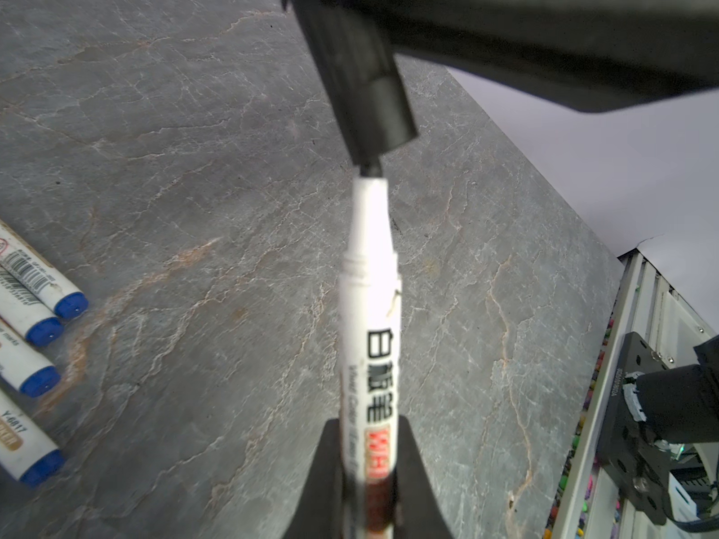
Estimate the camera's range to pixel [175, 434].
Somewhere near 16.0 centimetres.
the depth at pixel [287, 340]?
I'd say 20.5 centimetres.
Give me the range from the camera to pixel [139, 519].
Estimated at 14.1 centimetres.
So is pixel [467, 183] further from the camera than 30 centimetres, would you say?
yes
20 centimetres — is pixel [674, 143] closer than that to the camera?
no
